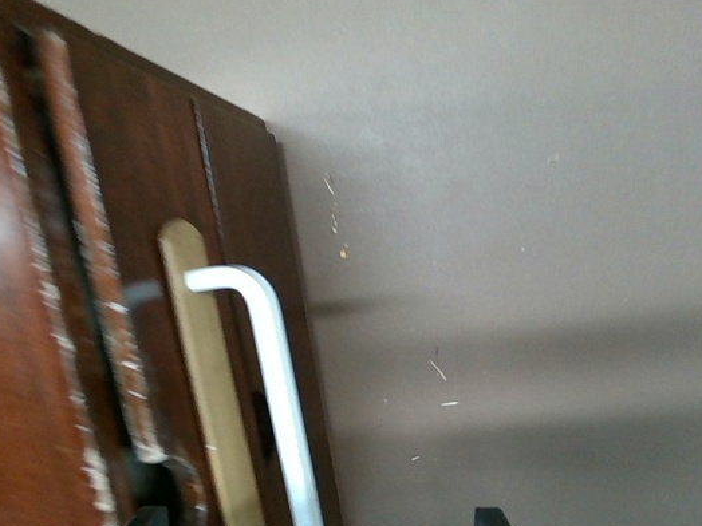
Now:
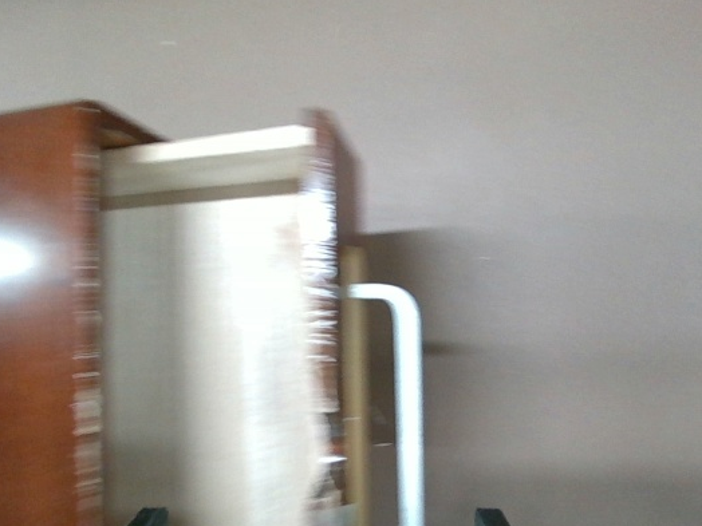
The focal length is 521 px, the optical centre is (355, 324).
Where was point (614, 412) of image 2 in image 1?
out of view
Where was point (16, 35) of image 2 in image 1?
out of view
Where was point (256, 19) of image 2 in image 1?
out of view
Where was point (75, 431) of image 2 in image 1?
[89, 509]
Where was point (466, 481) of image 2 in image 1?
[555, 431]
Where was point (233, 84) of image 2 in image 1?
out of view
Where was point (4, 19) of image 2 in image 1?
out of view
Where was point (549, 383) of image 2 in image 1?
[649, 305]
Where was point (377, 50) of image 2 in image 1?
out of view
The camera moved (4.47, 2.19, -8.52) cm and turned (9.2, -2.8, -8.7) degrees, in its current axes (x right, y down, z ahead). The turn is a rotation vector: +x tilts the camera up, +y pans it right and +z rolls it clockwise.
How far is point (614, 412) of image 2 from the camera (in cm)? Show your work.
Match in image 1: out of view, so can't triangulate
Depth by eye: about 37.2 cm
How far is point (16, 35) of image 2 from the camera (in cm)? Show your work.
Match in image 1: out of view, so can't triangulate
Depth by eye: about 52.9 cm
